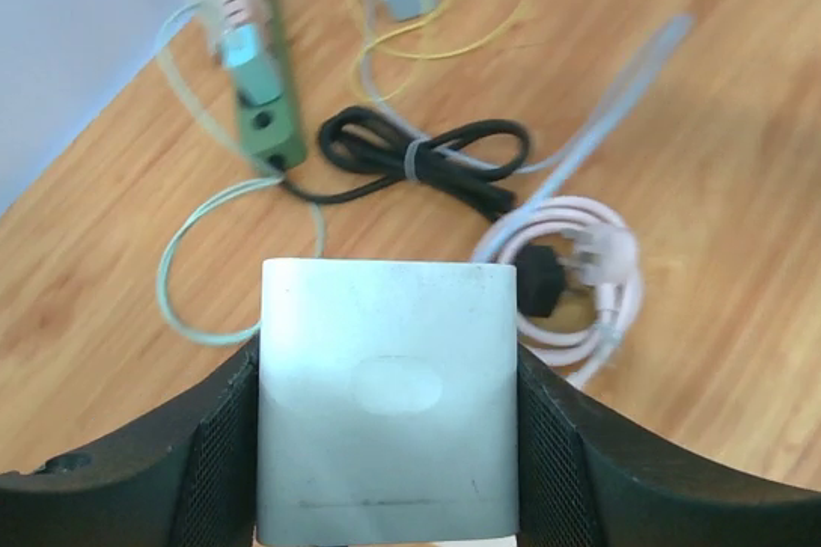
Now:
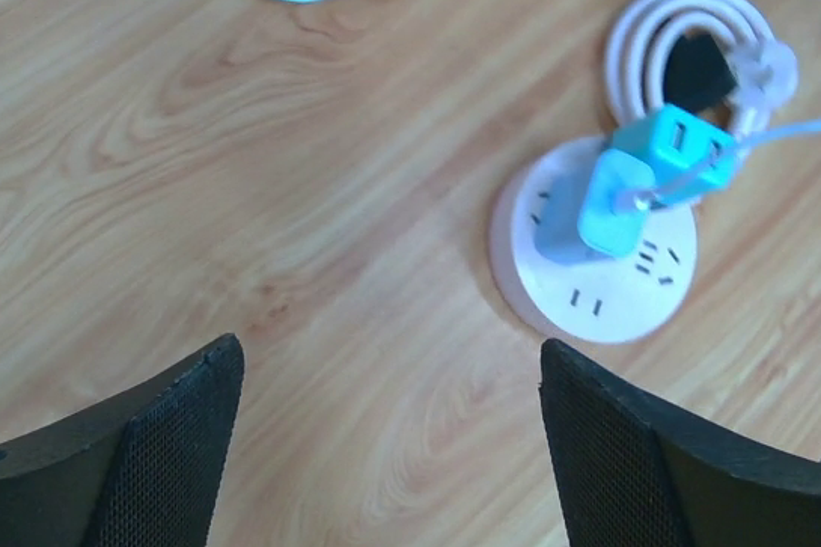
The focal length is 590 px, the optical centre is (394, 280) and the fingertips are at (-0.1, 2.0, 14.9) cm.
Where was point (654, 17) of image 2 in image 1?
[489, 247]
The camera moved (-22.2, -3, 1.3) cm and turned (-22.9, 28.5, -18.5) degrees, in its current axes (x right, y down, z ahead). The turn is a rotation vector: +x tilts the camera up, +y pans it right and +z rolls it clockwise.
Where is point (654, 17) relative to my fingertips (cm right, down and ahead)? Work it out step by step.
In image 1: (489, 247)
Lens distortion: small
Corrected for the turn = (489, 247) rotated by (22.9, -28.5, 18.5) degrees = (233, -31)
Parallax in x = 233 - 654 = -421 px
Pixels from centre = 233 - 394 = -161 px
Depth = (focal length * move right - pixels from centre * move ahead) / parallax = (590 * (-22.2) - (-161) * 1.3) / (-421) = (-13098 - (-209.3)) / (-421) = -12888.7 / (-421) = 30.6 cm
Right of the camera: about 13.7 cm
Down from the camera: about -13.8 cm
From the fingertips = (right, down, depth) - fingertips = (13.7, -13.8, 30.6) - (-0.1, 2.0, 14.9) = (13.8, -15.8, 15.7) cm
Between the fingers? no
